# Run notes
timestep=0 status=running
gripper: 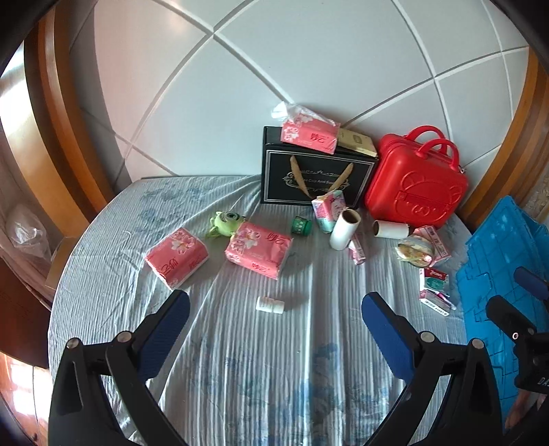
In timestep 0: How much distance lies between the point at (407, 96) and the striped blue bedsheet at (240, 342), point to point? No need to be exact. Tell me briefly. Looks like 74 cm.
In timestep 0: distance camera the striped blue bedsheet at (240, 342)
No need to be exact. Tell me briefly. Depth: 35 cm.
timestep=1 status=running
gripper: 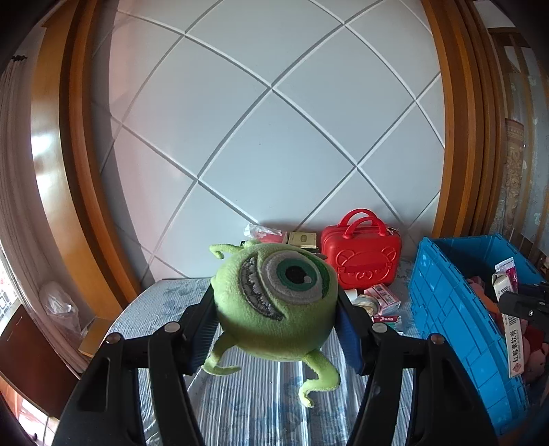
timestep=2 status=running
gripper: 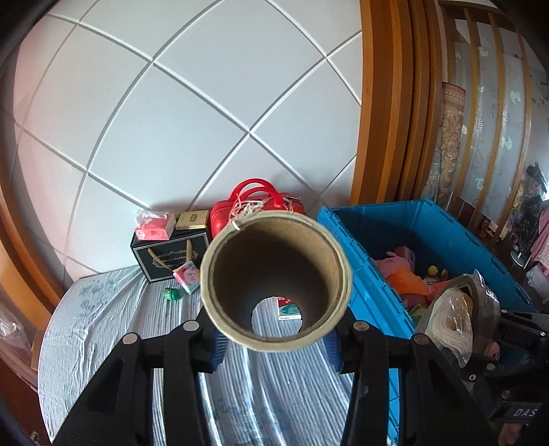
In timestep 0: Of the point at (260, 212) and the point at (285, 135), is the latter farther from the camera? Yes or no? No
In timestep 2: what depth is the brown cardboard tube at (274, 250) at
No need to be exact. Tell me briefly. Approximately 9 cm.
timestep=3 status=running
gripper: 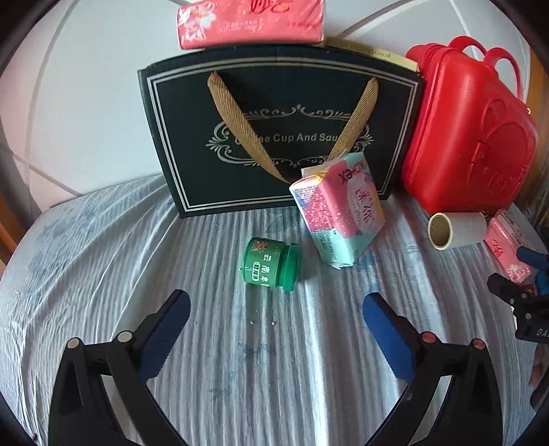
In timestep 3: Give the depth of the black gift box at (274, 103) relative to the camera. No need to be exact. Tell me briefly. Somewhere near 16 cm.
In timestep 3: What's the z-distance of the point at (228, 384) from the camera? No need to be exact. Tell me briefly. That's 13 cm.
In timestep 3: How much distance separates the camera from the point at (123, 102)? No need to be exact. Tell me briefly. Approximately 21 cm.
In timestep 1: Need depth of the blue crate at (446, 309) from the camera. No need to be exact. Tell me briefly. 34 cm or so.
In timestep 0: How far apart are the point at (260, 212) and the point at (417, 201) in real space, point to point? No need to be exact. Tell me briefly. ~42 cm
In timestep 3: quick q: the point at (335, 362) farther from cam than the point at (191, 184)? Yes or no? No
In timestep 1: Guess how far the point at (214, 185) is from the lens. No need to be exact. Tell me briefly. Depth: 75 cm.
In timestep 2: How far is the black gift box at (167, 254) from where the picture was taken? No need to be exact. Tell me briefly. Maybe 64 cm.
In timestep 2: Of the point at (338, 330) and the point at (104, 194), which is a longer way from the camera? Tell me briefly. The point at (104, 194) sits farther back.
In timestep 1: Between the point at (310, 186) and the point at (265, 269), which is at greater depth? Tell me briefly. I think the point at (310, 186).
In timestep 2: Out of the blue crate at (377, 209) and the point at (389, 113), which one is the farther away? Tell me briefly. The point at (389, 113) lies farther out.
